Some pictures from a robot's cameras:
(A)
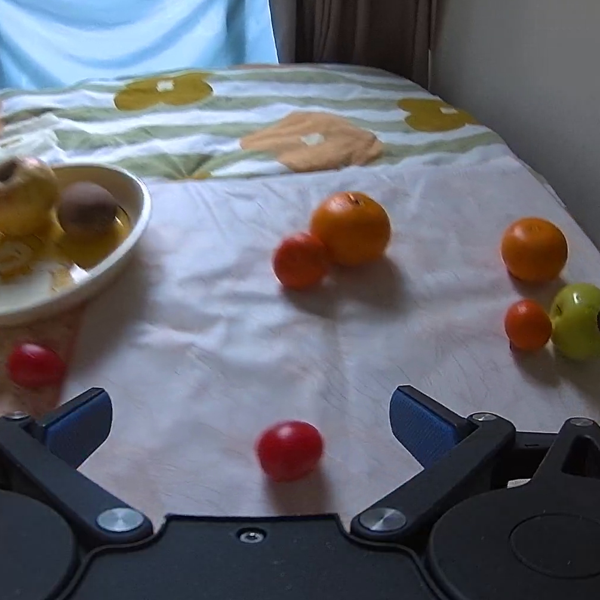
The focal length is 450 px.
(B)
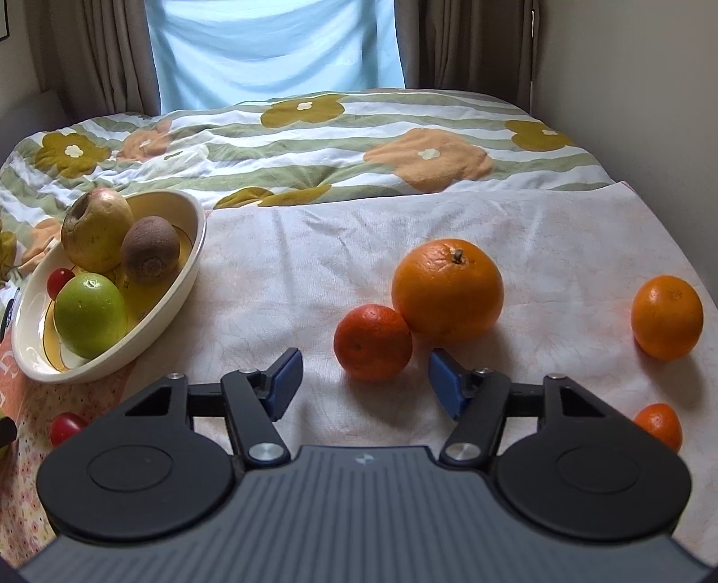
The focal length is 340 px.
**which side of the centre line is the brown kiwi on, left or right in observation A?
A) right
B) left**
B

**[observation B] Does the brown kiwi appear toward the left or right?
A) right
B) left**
B

